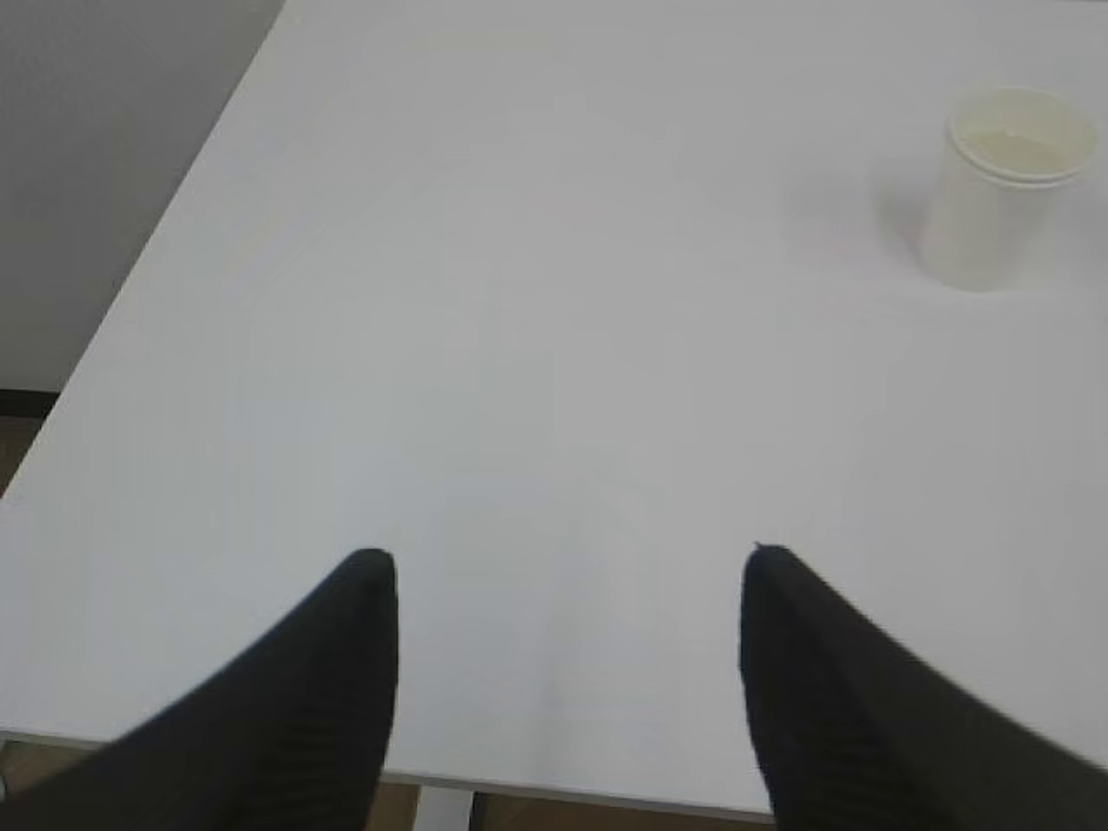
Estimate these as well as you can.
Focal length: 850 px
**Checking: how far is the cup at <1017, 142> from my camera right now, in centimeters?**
About 44.9 cm.

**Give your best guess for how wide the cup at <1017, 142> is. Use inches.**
About 2.3 in.

